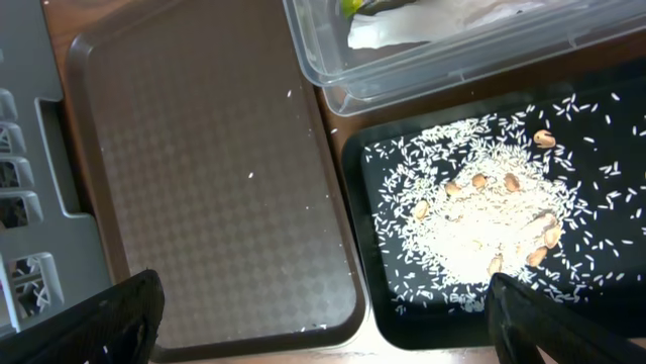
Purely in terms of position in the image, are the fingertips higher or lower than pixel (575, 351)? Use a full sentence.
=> The fingertips are higher in the image.
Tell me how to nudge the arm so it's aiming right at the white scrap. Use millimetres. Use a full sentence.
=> Along its own axes, the gripper should go toward the white scrap by 61 mm to the right and 73 mm up.
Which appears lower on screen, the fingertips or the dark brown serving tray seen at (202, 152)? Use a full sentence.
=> In the frame, the fingertips appear lower than the dark brown serving tray seen at (202, 152).
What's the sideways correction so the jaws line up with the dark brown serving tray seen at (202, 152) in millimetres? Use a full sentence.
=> To line the gripper up with the dark brown serving tray, it needs to move 131 mm to the left.
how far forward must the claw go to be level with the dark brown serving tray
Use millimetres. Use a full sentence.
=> Along where the gripper points, the separation between its tips and the dark brown serving tray is 268 mm.
